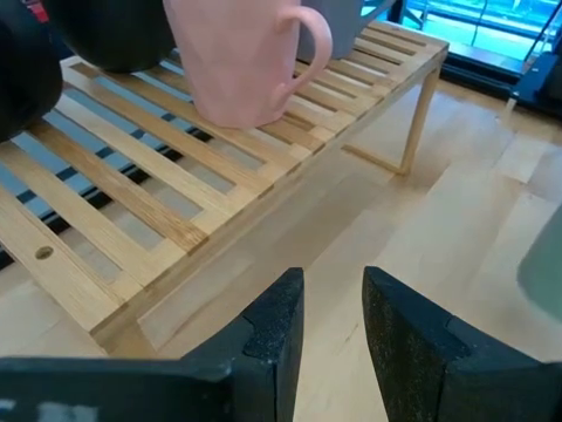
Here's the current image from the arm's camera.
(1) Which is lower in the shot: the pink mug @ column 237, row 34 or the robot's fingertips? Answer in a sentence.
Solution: The robot's fingertips are lower in the shot.
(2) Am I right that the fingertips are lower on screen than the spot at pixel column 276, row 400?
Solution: No.
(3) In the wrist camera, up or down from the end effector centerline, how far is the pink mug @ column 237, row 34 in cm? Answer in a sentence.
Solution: In the gripper's frame, the pink mug sits relative to its pointing line, up or down, at 7.9 centimeters up.
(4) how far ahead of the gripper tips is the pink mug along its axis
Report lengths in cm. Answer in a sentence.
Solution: The axial distance from the jaws to the pink mug is 14.6 centimeters.
